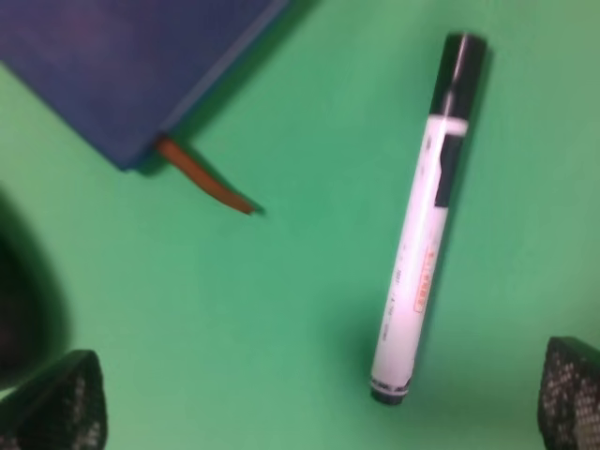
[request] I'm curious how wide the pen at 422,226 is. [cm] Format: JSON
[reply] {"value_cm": 1.5}
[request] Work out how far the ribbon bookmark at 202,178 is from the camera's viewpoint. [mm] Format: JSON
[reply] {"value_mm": 222}
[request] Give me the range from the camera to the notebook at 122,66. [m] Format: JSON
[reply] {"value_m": 0.220}
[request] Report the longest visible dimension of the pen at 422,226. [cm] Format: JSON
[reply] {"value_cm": 14.7}
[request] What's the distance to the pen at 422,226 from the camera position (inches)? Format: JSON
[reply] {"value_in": 8.7}
